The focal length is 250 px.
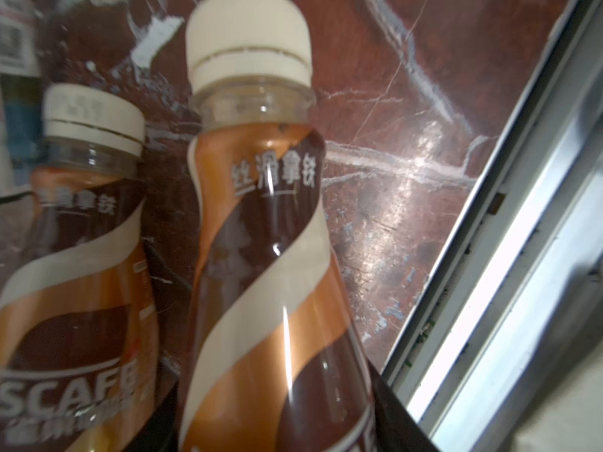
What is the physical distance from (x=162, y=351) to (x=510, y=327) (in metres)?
0.17

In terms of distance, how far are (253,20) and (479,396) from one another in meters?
0.17

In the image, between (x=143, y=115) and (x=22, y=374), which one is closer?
(x=22, y=374)

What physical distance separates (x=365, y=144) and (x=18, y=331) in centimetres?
13.9

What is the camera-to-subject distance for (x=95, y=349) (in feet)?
0.27

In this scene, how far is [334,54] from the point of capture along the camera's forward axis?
106 millimetres

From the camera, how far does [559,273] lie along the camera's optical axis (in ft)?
0.40

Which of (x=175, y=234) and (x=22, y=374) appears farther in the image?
(x=175, y=234)

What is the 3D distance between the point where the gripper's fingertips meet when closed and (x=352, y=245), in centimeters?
5.9

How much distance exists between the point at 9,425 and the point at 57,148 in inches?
3.28

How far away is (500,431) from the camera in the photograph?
5.28 inches

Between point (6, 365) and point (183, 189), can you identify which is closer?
point (6, 365)

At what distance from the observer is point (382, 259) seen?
120mm

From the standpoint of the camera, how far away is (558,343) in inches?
4.97

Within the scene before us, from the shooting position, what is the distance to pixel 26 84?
0.08 metres

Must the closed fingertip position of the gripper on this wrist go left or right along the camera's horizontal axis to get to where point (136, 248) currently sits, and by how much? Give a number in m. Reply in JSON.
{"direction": "left", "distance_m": 0.059}

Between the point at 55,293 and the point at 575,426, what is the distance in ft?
0.68

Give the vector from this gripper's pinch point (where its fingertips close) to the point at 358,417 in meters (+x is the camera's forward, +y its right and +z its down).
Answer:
(-0.035, 0.022, -0.010)

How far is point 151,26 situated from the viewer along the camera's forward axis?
0.10m

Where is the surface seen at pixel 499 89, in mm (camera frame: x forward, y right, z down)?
(108, 78, -51)

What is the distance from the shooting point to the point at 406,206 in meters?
0.12

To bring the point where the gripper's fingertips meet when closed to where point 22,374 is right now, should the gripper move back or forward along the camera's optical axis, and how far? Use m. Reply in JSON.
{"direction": "back", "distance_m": 0.023}

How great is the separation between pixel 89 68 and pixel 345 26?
0.373 feet

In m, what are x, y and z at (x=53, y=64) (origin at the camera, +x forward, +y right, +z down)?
(0.106, -0.113, -0.069)

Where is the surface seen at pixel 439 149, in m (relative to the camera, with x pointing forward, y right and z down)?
(0.112, 0.057, -0.030)
